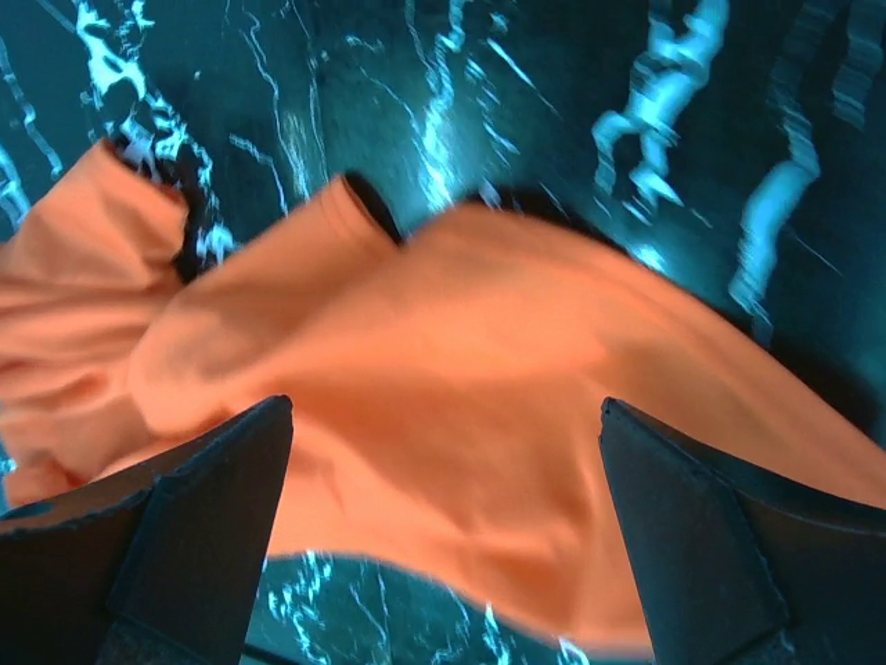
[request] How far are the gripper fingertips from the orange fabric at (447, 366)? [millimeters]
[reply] It measures 74 millimeters.
